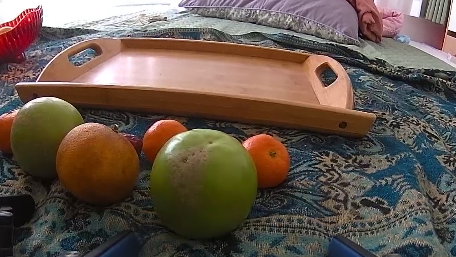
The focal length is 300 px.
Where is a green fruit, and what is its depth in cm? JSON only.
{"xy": [204, 183], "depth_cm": 13.6}
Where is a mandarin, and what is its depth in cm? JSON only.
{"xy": [267, 160], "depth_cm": 18.9}
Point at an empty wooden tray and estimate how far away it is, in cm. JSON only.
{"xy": [196, 75], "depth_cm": 36.2}
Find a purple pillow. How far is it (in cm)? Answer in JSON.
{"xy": [273, 4], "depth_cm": 92.1}
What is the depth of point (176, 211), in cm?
13.9
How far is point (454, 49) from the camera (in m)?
1.246
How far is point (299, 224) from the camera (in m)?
0.166
